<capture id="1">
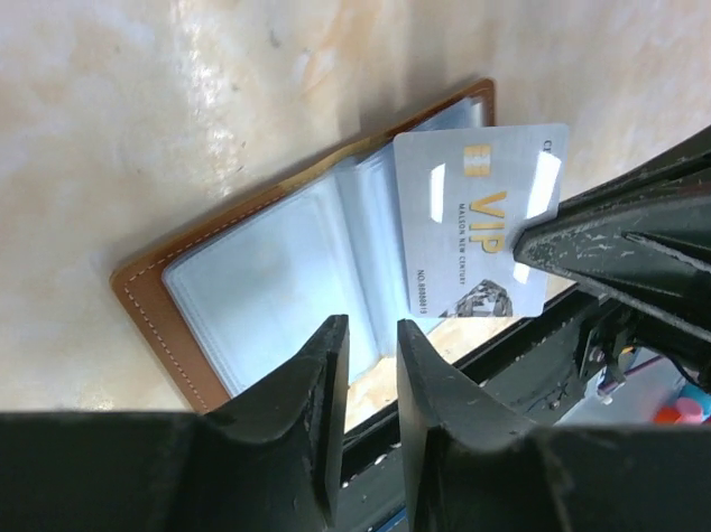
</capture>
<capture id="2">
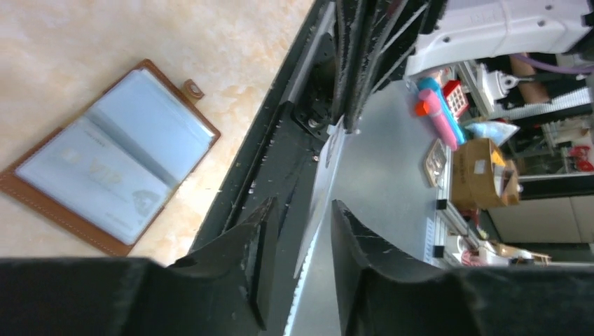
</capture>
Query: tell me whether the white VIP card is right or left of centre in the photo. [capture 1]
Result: Right.
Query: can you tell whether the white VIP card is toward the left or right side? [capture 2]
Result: Left.
